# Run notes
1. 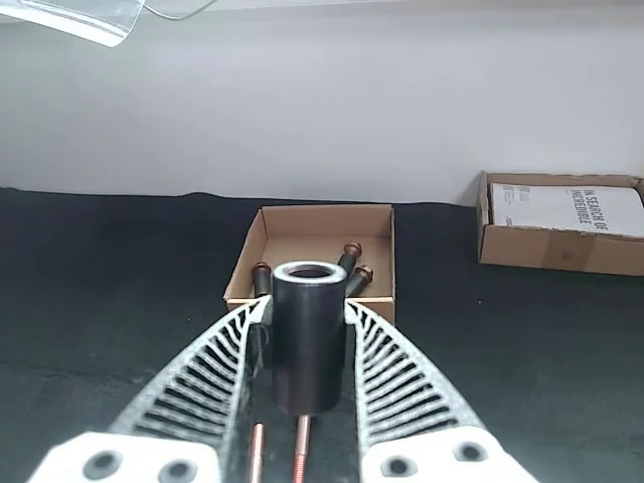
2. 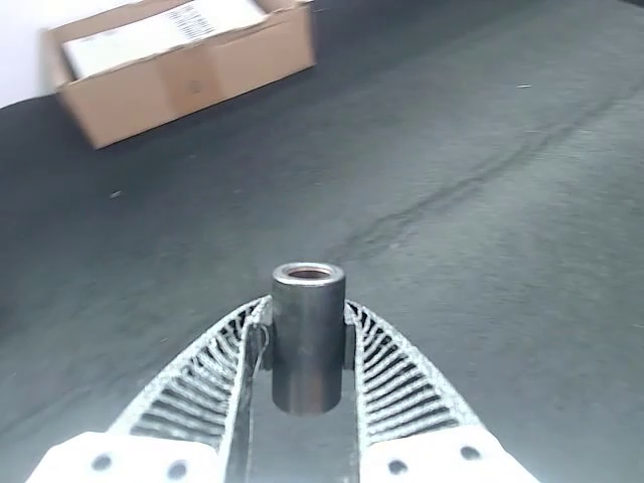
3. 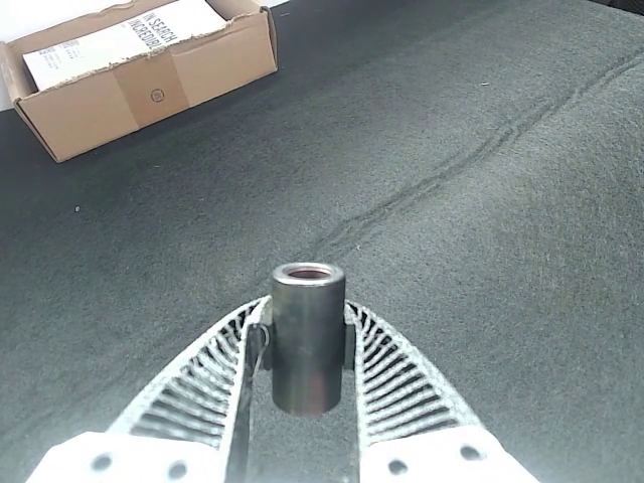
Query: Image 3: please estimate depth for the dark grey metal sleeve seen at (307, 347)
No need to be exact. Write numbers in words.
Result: five inches
